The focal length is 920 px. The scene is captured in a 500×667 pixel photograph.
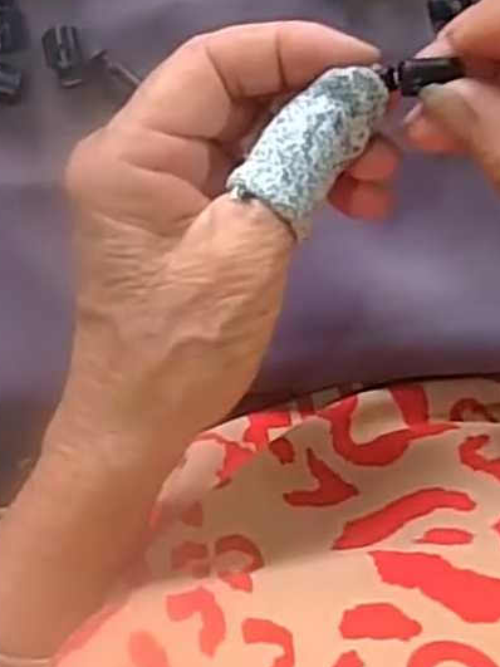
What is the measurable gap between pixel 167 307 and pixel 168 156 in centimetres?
3.8

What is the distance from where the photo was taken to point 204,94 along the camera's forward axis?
9.05 inches

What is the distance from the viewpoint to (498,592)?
0.244 meters

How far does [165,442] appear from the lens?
242 millimetres

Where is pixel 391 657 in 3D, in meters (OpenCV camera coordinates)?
(0.032, 0.073, 0.226)

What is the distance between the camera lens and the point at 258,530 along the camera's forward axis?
0.286 meters

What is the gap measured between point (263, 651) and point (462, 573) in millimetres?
56

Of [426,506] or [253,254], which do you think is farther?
[426,506]

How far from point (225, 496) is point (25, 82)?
0.508 feet

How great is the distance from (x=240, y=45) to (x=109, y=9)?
96mm

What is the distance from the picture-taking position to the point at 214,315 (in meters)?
0.228

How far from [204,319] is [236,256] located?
17mm

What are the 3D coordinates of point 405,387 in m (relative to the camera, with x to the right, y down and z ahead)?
(0.055, 0.018, 0.344)

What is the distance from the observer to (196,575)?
26.5cm

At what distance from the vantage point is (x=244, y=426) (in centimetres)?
33.8

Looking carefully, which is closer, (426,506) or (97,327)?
(97,327)

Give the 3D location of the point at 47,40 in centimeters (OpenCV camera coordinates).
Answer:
(-7.0, -10.1, 30.5)

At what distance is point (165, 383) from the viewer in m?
0.232

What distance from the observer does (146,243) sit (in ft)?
0.746

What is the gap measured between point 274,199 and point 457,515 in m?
0.112
